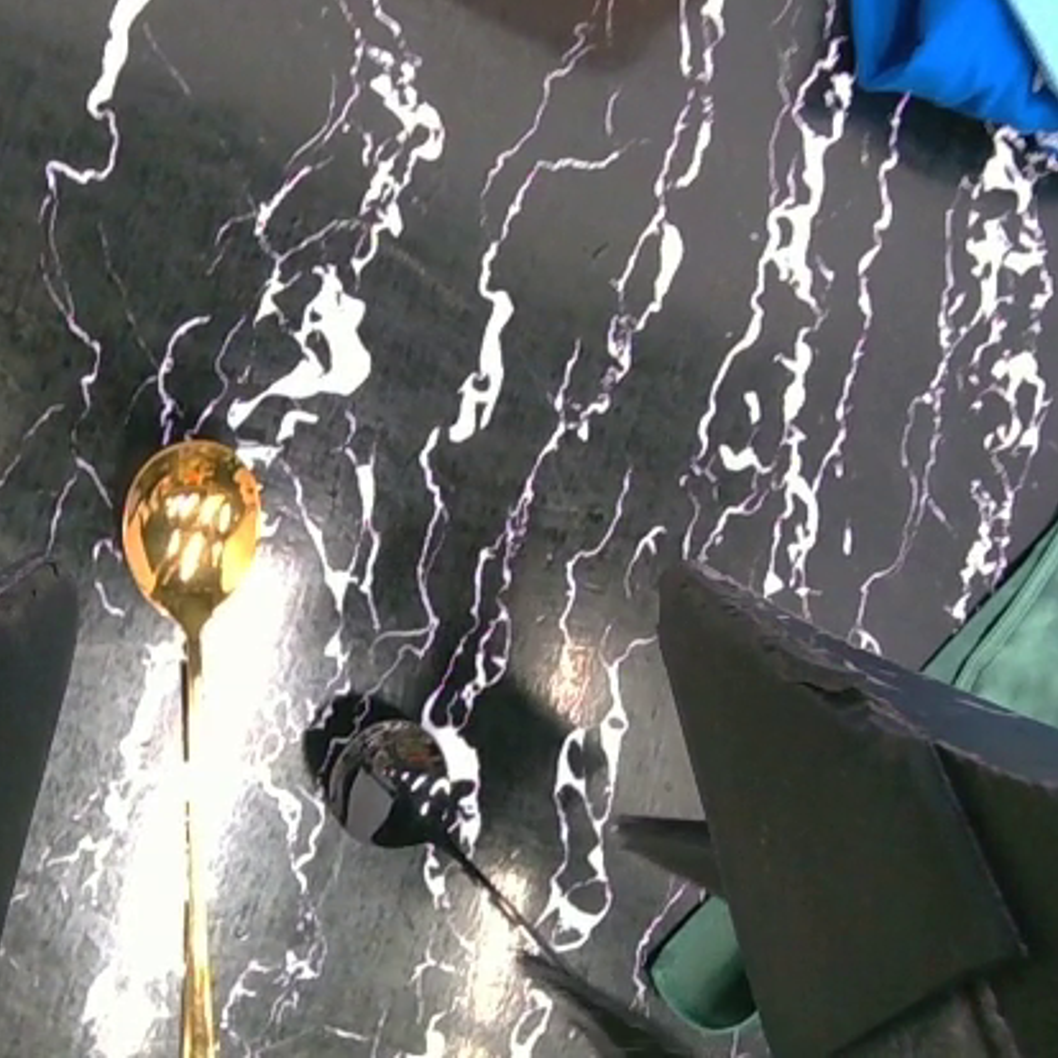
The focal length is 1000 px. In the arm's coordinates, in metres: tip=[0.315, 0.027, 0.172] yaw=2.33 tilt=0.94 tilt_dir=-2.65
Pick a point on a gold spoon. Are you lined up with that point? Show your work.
Gold spoon: pixel (192, 532)
Spot straight below the gripper: (213, 537)
Gap right in the image ≈ -0.006 m
Gap up in the image ≈ 0.001 m
Image right, in the arm's axes = (cos(yaw), sin(yaw)) = (cos(2.33), sin(2.33)) = (-0.688, 0.725)
Image up, in the arm's axes = (-sin(yaw), cos(yaw)) = (-0.725, -0.688)
Move = gap right × image right + gap up × image up = -0.006 × (-0.688, 0.725) + 0.001 × (-0.725, -0.688) = (0.003, -0.005) m
Goal = tip + move = (0.315, 0.027) + (0.003, -0.005) = (0.318, 0.022) m
Distance to move = √(0.003² + (-0.005)²) = 0.006 m
Lined up (within 0.02 m)? 0.006 < 0.02, so yes
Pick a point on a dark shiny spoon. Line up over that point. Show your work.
Dark shiny spoon: pixel (389, 775)
Spot straight below the gripper: (213, 537)
Gap right in the image ≈ 0.062 m
Gap up in the image ≈ -0.078 m
Image right, in the arm's axes = (cos(yaw), sin(yaw)) = (cos(2.33), sin(2.33)) = (-0.688, 0.725)
Image up, in the arm's axes = (-sin(yaw), cos(yaw)) = (-0.725, -0.688)
Move = gap right × image right + gap up × image up = 0.062 × (-0.688, 0.725) + (-0.078) × (-0.725, -0.688) = (0.014, 0.099) m
Goal = tip + move = (0.315, 0.027) + (0.014, 0.099) = (0.329, 0.126) m
Distance to move = √(0.014² + 0.099²) = 0.100 m
Lined up before moving (within 0.02 m)? 0.100 ≥ 0.02, so no
